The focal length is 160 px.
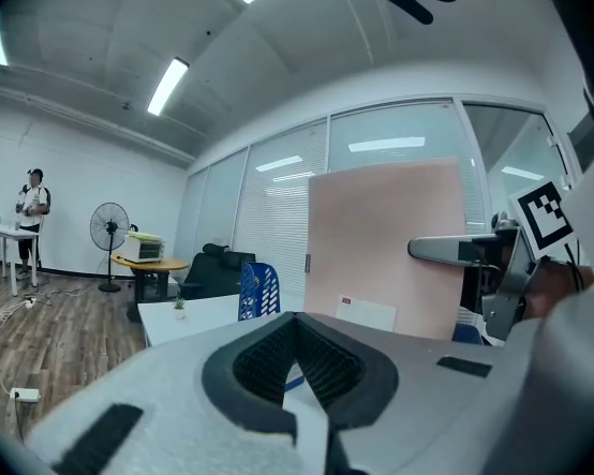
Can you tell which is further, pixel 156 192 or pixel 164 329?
pixel 156 192

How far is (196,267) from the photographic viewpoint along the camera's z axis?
5.233ft

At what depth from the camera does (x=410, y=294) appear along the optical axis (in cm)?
18.2

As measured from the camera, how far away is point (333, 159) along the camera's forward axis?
124.7 centimetres

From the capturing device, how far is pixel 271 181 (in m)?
1.60

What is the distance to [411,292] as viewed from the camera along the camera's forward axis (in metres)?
0.18

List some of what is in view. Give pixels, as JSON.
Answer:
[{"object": "file holder", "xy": [261, 288]}]

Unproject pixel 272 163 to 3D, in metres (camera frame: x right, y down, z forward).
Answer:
(-0.259, -0.802, 1.635)

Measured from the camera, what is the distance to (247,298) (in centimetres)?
49.0

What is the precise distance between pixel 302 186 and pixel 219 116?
9.835 feet

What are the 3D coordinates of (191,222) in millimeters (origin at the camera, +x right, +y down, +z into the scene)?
(-1897, -262, 2576)

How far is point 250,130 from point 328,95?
120.5cm

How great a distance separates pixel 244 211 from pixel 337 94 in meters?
1.62

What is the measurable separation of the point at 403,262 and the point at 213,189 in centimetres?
264.9

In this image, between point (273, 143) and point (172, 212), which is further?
point (172, 212)

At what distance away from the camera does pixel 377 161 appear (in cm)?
105.2

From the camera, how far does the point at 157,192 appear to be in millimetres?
2703
